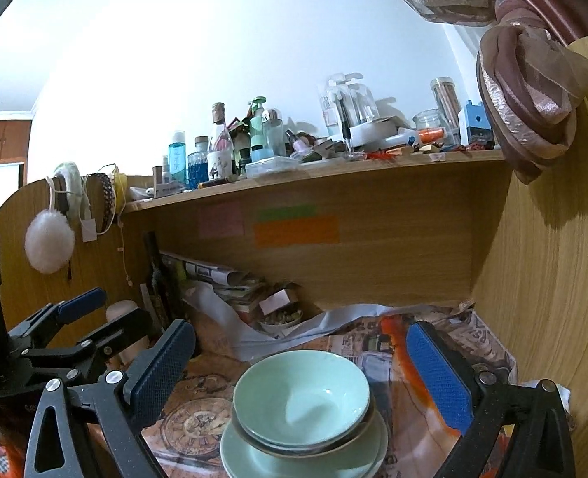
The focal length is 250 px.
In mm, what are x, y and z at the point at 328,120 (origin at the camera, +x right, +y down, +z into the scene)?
(71, -253, 498)

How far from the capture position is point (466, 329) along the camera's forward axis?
43.3cm

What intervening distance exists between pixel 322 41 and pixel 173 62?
0.51 meters

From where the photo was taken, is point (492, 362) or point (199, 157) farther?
point (199, 157)

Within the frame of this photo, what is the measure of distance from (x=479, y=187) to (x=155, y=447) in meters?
0.71

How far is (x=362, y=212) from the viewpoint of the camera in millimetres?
548

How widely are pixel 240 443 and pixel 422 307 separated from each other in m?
0.49

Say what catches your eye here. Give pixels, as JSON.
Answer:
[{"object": "wooden side panel", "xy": [562, 309]}]

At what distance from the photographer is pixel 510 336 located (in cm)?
27.5

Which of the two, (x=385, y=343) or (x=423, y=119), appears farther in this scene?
(x=385, y=343)

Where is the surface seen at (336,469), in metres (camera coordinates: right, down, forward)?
(0.044, 0.242, 0.183)

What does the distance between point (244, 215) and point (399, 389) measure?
0.52m

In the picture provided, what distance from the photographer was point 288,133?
0.48 m

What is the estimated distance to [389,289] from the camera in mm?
556

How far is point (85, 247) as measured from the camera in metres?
0.40

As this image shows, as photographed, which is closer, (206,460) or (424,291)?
(206,460)

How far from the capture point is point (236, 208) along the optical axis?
2.097 ft

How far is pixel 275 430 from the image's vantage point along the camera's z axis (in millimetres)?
218
